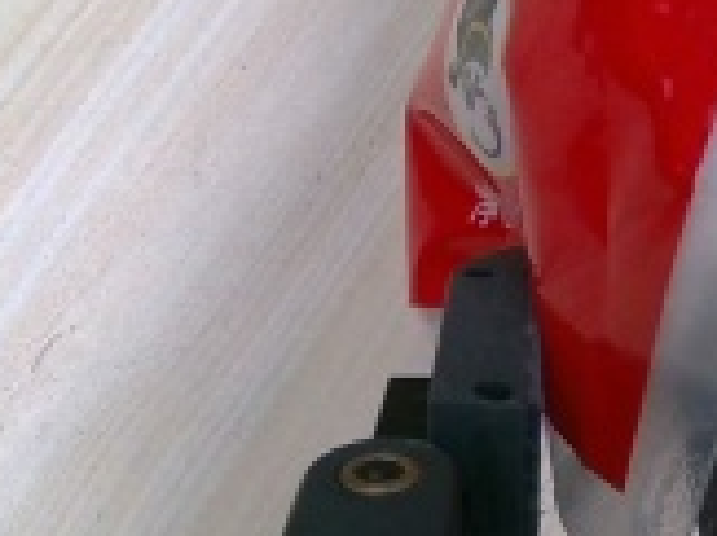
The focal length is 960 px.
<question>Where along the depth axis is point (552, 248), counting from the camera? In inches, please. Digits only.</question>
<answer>3.5</answer>
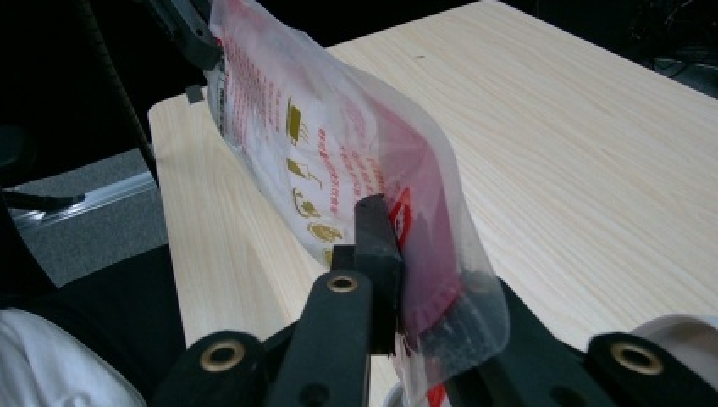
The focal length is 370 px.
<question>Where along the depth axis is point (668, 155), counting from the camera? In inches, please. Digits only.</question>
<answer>14.3</answer>
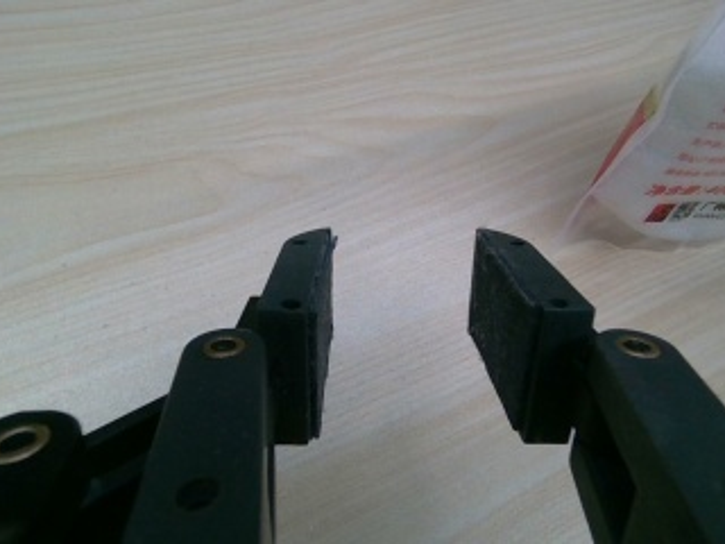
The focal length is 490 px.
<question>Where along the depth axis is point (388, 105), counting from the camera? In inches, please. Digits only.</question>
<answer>8.5</answer>
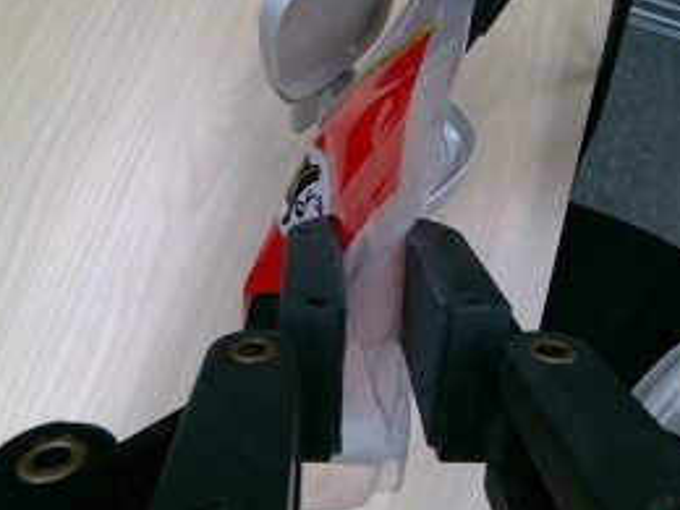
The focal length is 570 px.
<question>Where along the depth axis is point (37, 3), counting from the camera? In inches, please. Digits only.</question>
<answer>16.9</answer>
